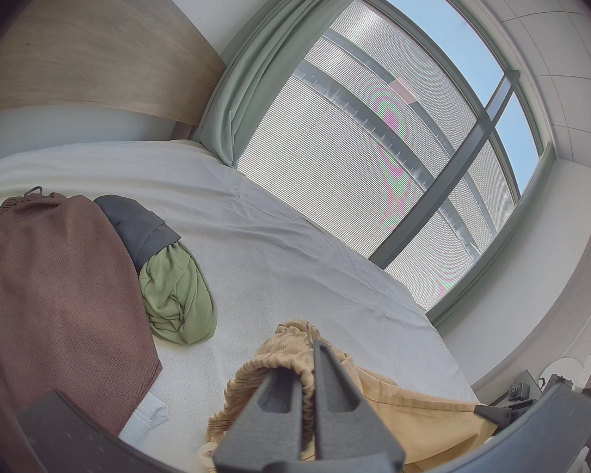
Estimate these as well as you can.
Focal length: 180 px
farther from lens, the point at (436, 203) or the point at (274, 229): The point at (436, 203).
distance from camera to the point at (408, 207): 1.312 m.
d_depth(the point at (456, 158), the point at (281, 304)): 0.741 m.
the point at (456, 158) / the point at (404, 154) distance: 0.510 m.
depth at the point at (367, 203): 1.277 m.
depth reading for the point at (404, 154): 1.132 m.
